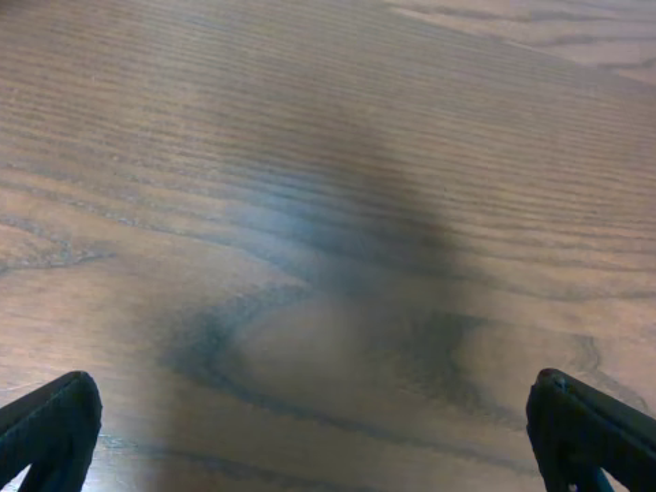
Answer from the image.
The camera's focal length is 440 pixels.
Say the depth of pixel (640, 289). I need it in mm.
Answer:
I'd estimate 226 mm.
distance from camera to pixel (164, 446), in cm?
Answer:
It's about 15.1 cm away.
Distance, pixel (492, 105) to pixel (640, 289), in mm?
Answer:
121 mm or so.
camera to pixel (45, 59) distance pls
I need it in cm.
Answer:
Roughly 19.6 cm from the viewpoint.
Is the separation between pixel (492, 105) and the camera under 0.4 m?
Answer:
Yes.
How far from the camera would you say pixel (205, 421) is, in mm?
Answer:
Pixel (205, 421) sits about 157 mm away.
